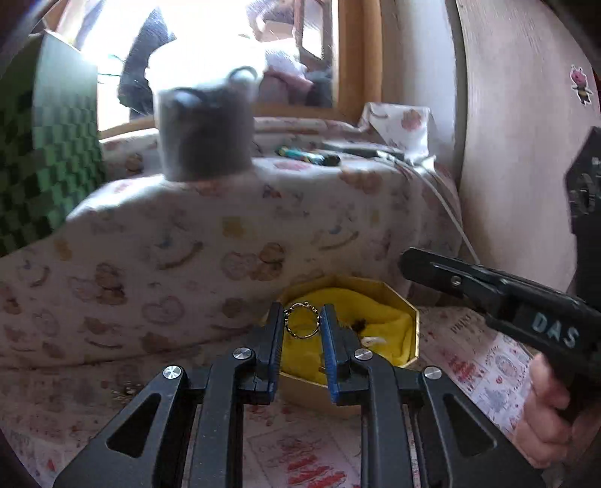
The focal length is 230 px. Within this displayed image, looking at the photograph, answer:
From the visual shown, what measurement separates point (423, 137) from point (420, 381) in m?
0.282

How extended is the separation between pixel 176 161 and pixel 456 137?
322 millimetres

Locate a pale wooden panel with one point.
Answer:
(518,150)

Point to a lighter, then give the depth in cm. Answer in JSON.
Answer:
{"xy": [304, 155], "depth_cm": 19.8}

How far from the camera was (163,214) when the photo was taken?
127 millimetres

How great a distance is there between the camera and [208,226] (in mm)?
145

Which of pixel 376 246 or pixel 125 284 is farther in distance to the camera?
pixel 376 246

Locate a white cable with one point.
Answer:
[447, 209]

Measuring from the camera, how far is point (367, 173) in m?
0.183

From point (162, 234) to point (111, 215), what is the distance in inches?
1.53

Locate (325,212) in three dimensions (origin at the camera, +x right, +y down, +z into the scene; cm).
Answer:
(2.0, -2.9, 17.5)

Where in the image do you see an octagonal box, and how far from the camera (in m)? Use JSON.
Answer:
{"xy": [414, 319], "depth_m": 0.160}

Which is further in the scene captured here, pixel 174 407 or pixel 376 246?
pixel 376 246

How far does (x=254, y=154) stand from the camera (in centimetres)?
22.9

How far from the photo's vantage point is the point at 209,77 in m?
0.109

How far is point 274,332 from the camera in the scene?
0.093 meters

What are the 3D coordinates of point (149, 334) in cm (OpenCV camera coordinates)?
(-12.7, 7.1, 15.7)

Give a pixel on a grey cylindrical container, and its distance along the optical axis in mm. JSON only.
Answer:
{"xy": [204, 135], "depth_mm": 132}

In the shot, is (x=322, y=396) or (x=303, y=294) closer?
(x=322, y=396)

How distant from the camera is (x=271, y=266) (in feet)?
0.610

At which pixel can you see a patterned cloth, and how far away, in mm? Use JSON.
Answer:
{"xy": [210, 240], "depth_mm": 150}

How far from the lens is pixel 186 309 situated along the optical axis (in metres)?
0.165

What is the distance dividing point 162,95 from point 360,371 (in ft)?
0.631
